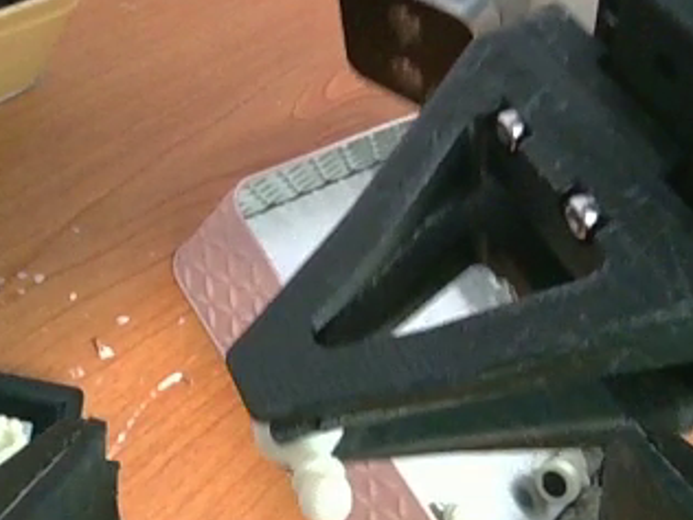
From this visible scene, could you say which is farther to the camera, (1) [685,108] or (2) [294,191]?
(2) [294,191]

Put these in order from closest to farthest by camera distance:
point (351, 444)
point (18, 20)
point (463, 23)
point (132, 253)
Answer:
point (351, 444)
point (463, 23)
point (18, 20)
point (132, 253)

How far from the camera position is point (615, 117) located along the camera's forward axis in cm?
14.1

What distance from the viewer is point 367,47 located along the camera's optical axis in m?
0.215

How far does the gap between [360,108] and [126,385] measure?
0.195m

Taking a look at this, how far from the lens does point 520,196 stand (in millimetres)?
152

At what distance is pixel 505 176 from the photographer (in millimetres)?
154

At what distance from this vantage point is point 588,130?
14.1 centimetres

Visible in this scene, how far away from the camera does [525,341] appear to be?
0.433 ft

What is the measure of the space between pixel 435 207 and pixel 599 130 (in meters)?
0.035

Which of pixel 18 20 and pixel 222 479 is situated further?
pixel 222 479

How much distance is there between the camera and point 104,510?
9.1 cm

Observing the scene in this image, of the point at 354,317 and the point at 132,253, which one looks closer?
the point at 354,317

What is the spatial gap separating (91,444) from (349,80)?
1.190 feet

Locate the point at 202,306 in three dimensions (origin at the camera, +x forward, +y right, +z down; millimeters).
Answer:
(315, -52, 16)

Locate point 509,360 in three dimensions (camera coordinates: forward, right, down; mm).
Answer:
(132, 25, 15)

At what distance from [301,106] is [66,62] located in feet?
0.367

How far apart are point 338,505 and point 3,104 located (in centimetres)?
23.5

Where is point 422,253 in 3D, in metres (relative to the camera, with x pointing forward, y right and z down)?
(0.169, 0.015, -0.002)

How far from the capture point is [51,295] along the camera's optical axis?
0.959 ft

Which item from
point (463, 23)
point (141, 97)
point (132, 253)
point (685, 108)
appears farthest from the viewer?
point (141, 97)

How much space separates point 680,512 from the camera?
0.073 m

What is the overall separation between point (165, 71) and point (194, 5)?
0.048 m
